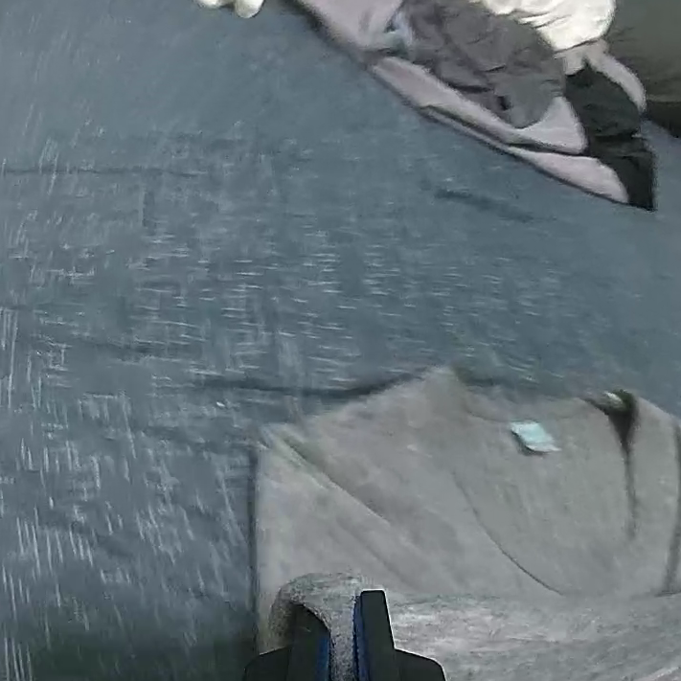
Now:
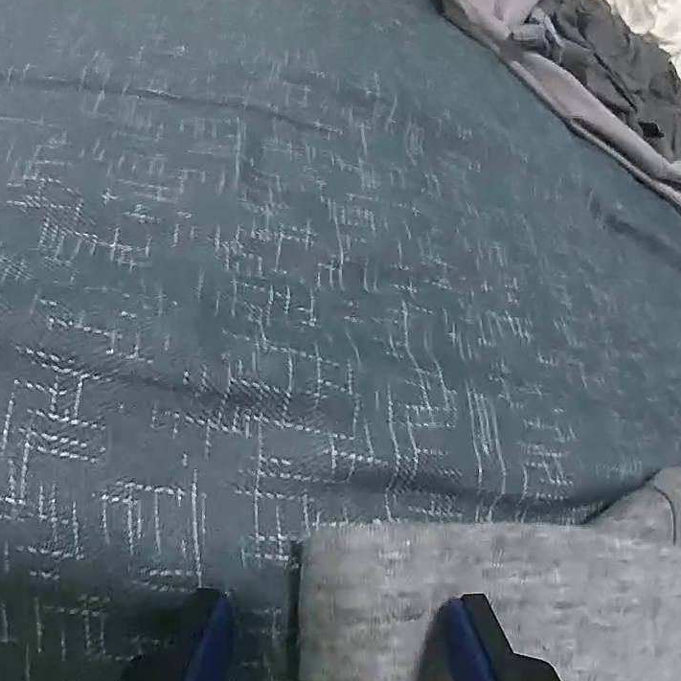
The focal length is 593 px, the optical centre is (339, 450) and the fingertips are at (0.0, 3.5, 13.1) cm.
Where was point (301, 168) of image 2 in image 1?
[180, 207]
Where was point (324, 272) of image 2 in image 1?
[193, 272]
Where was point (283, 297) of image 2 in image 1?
[166, 293]
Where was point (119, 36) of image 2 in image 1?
[59, 121]
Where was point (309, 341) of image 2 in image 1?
[180, 314]
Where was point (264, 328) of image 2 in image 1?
[155, 311]
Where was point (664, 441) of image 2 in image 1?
[443, 351]
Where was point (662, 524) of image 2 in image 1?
[414, 402]
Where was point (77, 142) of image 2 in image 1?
[44, 214]
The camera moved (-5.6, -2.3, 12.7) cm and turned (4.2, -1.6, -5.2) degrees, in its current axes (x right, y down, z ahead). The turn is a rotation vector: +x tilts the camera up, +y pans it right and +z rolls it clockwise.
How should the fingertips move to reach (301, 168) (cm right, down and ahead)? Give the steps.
Same point in image 1: (180, 207)
Lens distortion: too large to triangulate
Depth ≈ 19.4 cm
Right of the camera ≈ -1.4 cm
Down from the camera ≈ -10.1 cm
Offset = (right, down, depth) - fingertips = (-1.4, -10.1, 19.4) - (0.0, 3.5, 13.1) = (-1.4, -13.6, 6.3) cm
Is that point where the fingertips would close? no
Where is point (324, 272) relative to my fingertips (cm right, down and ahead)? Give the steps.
Same point in image 1: (193, 272)
Lens distortion: too large to triangulate
Depth ≈ 17.4 cm
Right of the camera ≈ -0.5 cm
Down from the camera ≈ -5.4 cm
Offset = (right, down, depth) - fingertips = (-0.5, -5.4, 17.4) - (0.0, 3.5, 13.1) = (-0.5, -8.9, 4.3) cm
Is that point where the fingertips would close? no
